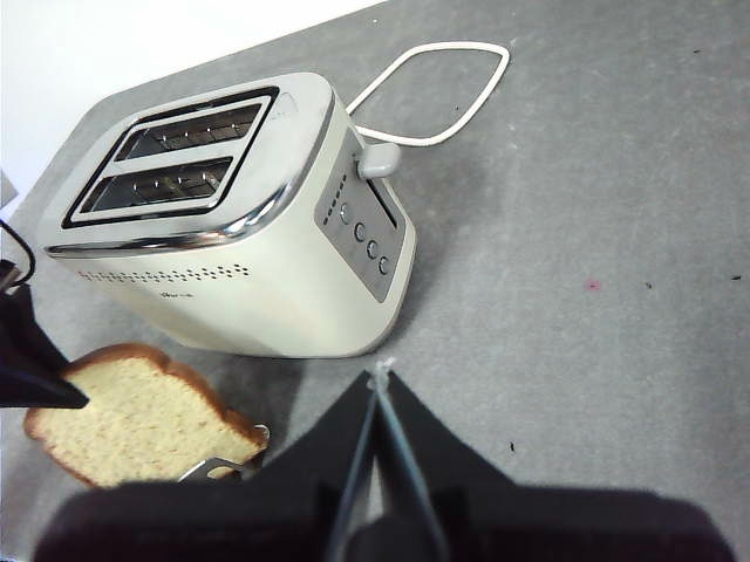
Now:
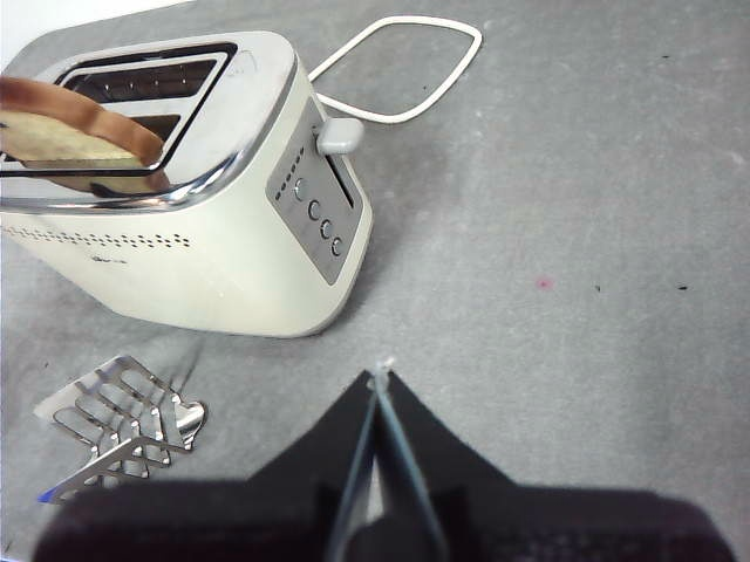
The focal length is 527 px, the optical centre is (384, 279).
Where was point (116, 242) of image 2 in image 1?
[182, 277]
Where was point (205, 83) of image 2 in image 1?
[252, 125]
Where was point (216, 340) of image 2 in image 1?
[276, 365]
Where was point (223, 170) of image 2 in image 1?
[274, 201]
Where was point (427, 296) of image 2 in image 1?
[475, 308]
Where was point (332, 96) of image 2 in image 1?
[369, 126]
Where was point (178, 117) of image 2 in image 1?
[231, 158]
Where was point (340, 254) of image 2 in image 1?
[387, 273]
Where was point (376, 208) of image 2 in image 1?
[419, 227]
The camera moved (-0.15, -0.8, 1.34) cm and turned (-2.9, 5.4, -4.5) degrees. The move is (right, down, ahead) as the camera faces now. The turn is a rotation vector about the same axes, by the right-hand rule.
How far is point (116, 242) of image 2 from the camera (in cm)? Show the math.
Match in image 1: (182, 277)
Lens distortion: small
With the camera's turn undone = (182, 277) rotated by (2.9, -5.4, 4.5) degrees = (124, 231)
Parallax in y = 231 - 242 = -11 px
Pixels from centre = 231 - 279 = -48 px
Depth = (focal length × move down - pixels from centre × move ahead) / parallax = (527 × (-0.8) - (-48) × 1.34) / (-11) = (-421.6 - (-64.32)) / (-11) = -357.28 / (-11) = 32.5 cm
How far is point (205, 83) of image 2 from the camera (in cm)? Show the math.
Match in image 1: (252, 125)
Lens distortion: small
With the camera's turn undone = (252, 125) rotated by (2.9, -5.4, 4.5) degrees = (209, 78)
Parallax in y = 78 - 83 = -5 px, too small to triangulate
Depth ≈ 33.0 cm
